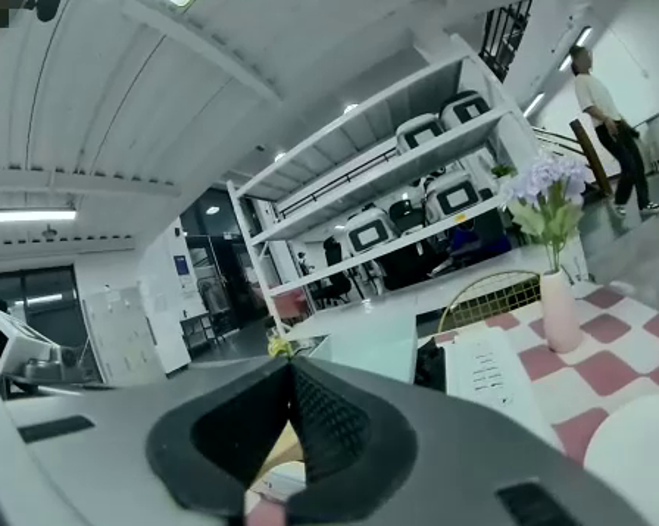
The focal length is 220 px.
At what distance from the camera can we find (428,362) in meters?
0.298

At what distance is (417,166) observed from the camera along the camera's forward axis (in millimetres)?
1342

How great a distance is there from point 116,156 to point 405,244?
2891 millimetres

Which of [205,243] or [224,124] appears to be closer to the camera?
[224,124]

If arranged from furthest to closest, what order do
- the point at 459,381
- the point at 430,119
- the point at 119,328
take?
the point at 119,328, the point at 430,119, the point at 459,381

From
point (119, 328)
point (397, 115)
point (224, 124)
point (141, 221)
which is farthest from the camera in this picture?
point (141, 221)

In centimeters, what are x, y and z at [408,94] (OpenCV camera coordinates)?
(53.4, -105.4, 118.8)

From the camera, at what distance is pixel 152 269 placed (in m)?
3.659

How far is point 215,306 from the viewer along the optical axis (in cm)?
477.4

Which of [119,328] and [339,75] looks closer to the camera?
[339,75]

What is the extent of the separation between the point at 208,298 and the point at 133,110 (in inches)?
167.14

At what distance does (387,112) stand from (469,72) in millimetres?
806

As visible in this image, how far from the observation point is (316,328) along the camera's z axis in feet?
5.246

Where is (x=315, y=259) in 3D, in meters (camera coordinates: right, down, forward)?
(-0.398, -0.104, 6.399)

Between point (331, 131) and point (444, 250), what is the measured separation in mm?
1410

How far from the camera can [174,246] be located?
4.349m

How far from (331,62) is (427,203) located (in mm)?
1738

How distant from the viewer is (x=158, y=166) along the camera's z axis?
2.117 metres

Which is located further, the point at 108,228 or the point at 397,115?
the point at 108,228

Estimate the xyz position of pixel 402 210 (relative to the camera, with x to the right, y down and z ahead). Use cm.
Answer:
(84.3, -58.9, 249.3)

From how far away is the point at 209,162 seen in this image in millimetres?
2443

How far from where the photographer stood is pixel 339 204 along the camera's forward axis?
1.564 meters

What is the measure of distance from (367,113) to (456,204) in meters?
0.789
